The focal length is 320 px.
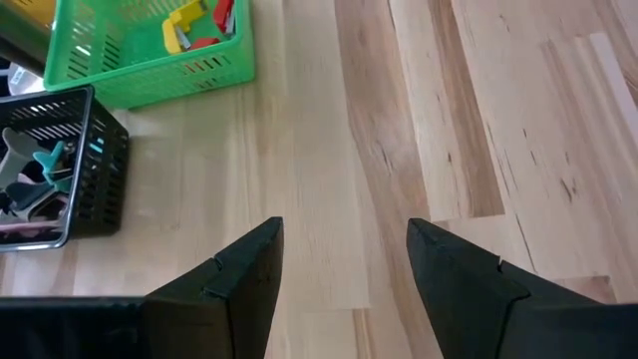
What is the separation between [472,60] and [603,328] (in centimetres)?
23.3

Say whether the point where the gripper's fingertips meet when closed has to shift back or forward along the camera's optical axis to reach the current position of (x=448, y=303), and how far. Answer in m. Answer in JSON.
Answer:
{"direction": "back", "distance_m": 0.029}

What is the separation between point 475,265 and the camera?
2.86 inches

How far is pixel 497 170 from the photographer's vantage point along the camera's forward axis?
21.1 cm

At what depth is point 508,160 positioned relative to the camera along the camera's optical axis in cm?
21.1

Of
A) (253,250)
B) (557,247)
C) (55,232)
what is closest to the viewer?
(253,250)

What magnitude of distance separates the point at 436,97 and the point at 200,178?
0.19 m

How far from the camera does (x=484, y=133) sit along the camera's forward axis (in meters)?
0.22

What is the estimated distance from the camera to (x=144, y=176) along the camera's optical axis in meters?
0.27

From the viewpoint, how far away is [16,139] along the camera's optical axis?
26.2 centimetres

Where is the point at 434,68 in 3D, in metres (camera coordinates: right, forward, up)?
(0.084, 0.240, 0.086)

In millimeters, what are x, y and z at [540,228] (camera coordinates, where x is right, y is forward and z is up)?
(134, 196, -28)

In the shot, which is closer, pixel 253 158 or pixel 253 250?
pixel 253 250

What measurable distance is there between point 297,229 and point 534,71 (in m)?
0.20

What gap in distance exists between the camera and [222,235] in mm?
238

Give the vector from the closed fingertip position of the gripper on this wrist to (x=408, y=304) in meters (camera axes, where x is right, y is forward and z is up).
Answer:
(0.044, 0.090, -0.056)

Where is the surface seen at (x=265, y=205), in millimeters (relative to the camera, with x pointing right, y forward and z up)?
(-41, 237, -17)

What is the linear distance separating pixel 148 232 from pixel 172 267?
0.04 metres

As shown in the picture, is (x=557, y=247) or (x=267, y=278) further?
(x=557, y=247)

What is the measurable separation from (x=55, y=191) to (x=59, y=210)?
16mm

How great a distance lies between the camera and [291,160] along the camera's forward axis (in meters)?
0.24

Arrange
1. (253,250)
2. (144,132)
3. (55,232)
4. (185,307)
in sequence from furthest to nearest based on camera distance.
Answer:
(144,132), (55,232), (253,250), (185,307)

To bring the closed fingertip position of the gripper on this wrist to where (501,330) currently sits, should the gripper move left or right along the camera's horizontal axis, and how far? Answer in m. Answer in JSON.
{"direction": "right", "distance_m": 0.025}

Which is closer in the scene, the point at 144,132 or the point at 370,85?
the point at 370,85

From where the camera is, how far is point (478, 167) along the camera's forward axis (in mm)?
214

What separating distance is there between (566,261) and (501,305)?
170 mm

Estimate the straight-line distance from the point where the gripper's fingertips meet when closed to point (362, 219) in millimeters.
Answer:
112
